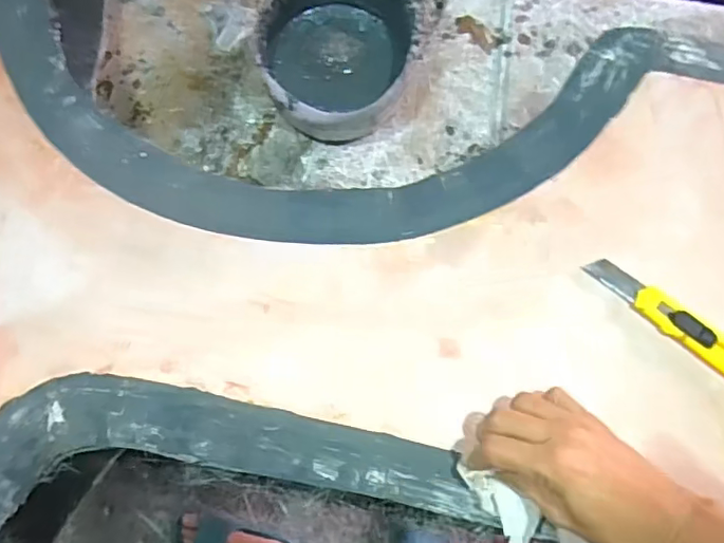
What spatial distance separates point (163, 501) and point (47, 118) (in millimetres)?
994

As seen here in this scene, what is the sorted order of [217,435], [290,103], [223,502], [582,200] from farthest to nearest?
[223,502] → [290,103] → [582,200] → [217,435]

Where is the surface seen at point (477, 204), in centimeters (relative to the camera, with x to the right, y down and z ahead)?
(9.5, -5.6, 50.0)

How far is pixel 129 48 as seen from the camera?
2.441ft

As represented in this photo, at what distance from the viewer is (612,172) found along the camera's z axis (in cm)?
51.2

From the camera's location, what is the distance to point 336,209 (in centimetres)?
50.5

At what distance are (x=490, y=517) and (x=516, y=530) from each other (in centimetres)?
1.9

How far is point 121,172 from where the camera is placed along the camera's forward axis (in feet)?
1.659

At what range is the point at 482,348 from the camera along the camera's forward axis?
1.532 ft

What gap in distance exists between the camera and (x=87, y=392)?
1.496 ft

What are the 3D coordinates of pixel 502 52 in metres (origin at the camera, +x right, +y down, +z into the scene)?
(0.171, -0.268, 0.739)

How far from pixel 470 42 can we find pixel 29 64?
497 millimetres

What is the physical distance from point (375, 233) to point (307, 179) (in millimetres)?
233

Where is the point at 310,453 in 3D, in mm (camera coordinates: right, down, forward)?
(-39, 137, 449)

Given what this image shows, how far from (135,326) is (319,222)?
0.171m

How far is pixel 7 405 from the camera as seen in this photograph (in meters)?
0.447

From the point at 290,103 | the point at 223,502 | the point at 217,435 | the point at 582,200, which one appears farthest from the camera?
the point at 223,502

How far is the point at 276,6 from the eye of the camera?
656mm

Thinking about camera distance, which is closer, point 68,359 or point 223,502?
point 68,359

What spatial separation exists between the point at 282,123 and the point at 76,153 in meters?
0.275

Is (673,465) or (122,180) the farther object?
(122,180)

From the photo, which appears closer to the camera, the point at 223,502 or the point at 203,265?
the point at 203,265

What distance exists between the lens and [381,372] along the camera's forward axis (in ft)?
1.525
